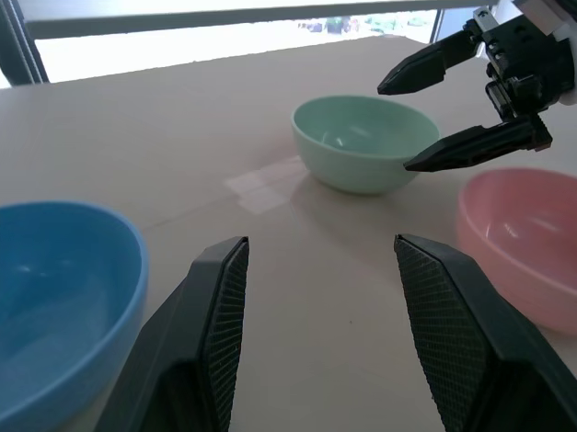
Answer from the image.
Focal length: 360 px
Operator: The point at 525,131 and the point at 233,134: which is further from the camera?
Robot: the point at 233,134
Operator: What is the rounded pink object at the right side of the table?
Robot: It is a pink bowl.
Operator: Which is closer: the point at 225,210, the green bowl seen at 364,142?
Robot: the point at 225,210
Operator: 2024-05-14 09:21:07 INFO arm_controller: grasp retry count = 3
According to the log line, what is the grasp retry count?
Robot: 3 retries
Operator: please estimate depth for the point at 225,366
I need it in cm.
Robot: 6.9 cm
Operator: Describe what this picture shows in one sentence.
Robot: A gripper's view of a pale tabletop with blue, green and pink bowls on it, while another black robot gripper reaches in from the upper right.
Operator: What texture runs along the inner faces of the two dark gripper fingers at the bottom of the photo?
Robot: Fine parallel ridges
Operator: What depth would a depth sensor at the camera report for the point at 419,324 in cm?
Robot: 8.6 cm
